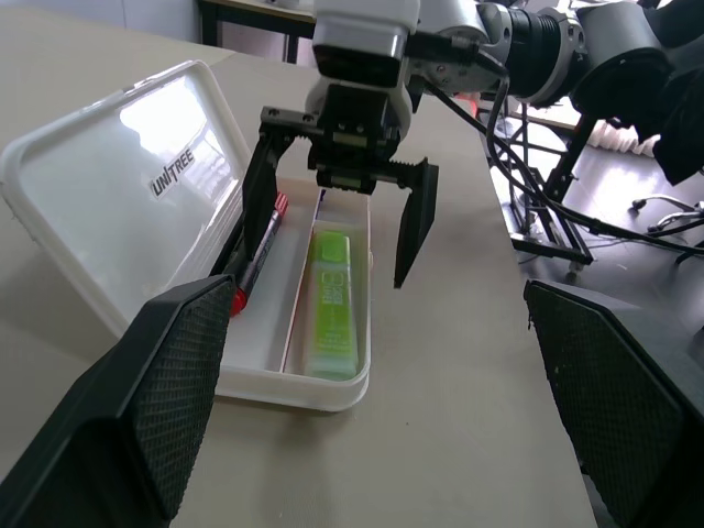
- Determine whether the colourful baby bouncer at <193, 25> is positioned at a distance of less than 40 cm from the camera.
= Not in view
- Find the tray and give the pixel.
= <329, 381>
